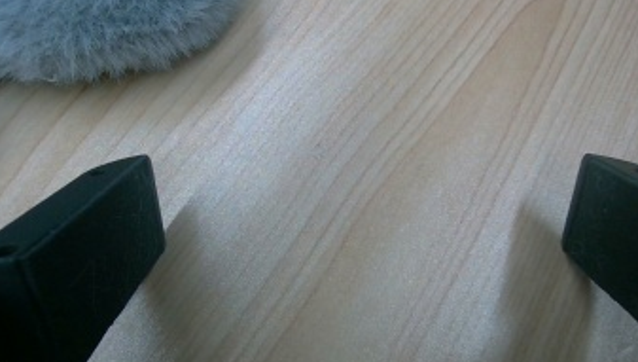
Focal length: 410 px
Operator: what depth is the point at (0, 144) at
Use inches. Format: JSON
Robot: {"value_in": 4.2}
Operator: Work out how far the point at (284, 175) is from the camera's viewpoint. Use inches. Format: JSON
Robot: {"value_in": 4.0}
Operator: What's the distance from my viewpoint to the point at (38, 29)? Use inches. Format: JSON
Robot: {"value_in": 3.8}
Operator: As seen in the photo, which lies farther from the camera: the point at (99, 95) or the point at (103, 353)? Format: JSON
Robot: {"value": "point at (99, 95)"}
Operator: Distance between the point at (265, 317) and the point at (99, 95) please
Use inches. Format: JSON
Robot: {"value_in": 2.9}
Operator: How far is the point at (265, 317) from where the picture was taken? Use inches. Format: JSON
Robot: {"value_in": 3.5}
